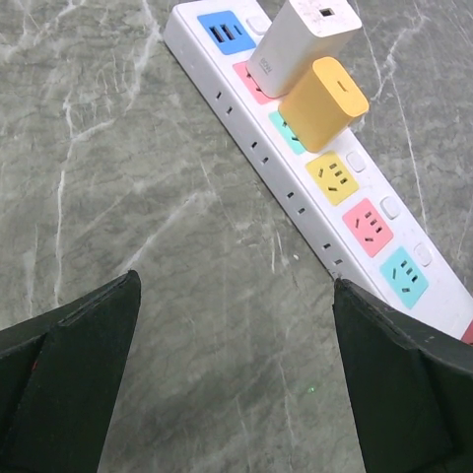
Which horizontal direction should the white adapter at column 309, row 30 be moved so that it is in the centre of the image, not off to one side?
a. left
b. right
a.

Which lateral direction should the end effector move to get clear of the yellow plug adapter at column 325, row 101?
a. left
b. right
a.

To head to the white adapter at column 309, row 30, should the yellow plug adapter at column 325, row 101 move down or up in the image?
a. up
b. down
a.

